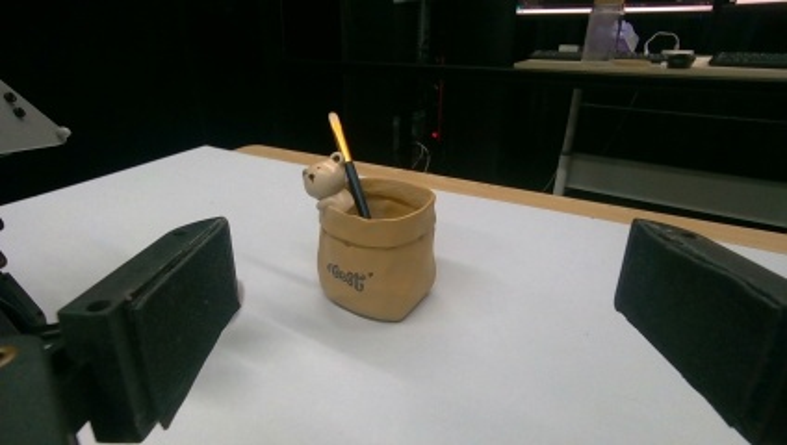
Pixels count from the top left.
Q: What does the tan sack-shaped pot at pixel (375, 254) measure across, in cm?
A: 7.4 cm
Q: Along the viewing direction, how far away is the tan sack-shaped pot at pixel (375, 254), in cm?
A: 24.7 cm
